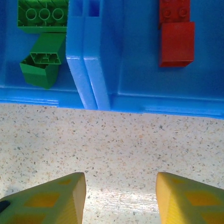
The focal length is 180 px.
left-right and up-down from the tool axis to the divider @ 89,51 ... Left by 1.9 cm / up by 5.7 cm
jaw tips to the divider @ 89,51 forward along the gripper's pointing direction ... 5.1 cm
